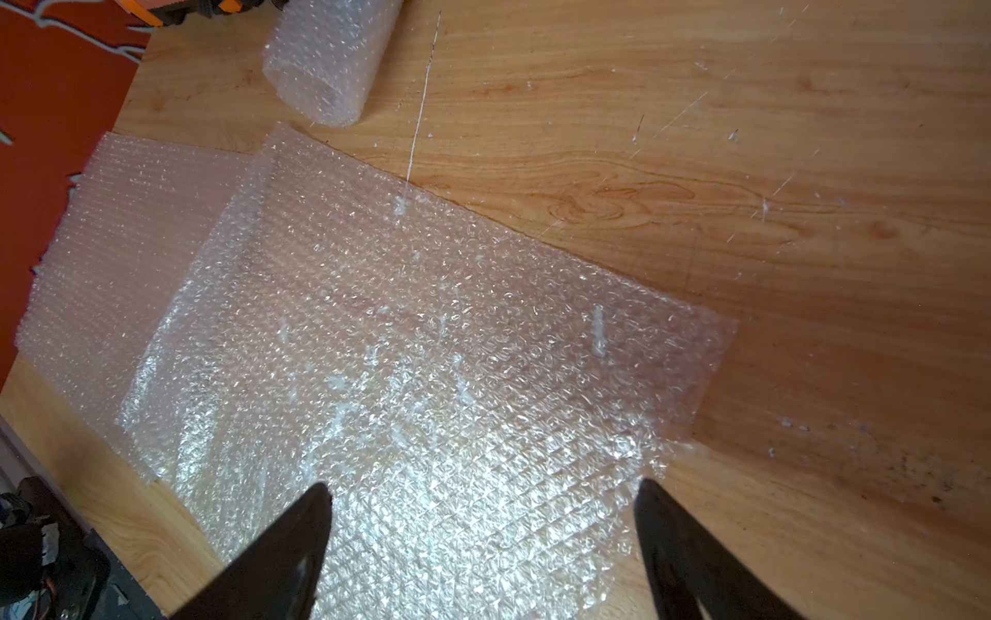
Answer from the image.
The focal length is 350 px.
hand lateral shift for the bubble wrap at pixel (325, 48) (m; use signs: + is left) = 0.124
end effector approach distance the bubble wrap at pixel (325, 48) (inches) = 9.9
